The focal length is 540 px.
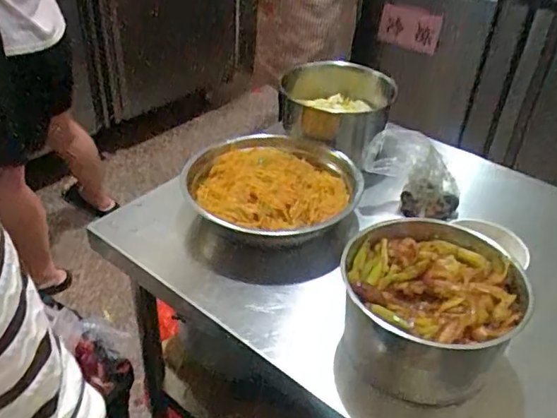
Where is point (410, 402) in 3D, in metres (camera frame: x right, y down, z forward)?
(0.143, 0.210, 0.593)

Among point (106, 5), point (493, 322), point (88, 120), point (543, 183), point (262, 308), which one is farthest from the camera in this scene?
point (88, 120)

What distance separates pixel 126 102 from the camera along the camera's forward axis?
7.610ft

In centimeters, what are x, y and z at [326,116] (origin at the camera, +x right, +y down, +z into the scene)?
(7.7, -14.8, 87.2)

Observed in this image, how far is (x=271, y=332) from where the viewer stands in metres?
0.64

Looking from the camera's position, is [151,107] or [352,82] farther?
[151,107]

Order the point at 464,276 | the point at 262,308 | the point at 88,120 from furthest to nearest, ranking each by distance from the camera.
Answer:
the point at 88,120
the point at 262,308
the point at 464,276

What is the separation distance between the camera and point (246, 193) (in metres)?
0.76

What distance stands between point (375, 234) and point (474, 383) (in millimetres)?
197

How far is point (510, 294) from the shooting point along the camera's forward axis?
0.58 metres

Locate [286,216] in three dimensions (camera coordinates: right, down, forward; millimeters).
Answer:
(12, 10, 746)

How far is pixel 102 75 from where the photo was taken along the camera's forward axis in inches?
90.78

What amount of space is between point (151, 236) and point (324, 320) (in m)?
0.29

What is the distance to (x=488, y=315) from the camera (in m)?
0.55

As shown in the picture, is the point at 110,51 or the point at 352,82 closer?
the point at 352,82

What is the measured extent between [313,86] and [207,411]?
61.1 centimetres

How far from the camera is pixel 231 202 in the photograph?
29.68 inches

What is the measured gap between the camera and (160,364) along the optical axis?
3.263 feet

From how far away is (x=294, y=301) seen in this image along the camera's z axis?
0.67m

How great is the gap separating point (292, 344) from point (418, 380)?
14.4 cm

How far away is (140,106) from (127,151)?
204 mm

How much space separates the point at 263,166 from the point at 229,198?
72 millimetres

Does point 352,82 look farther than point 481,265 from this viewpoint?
Yes
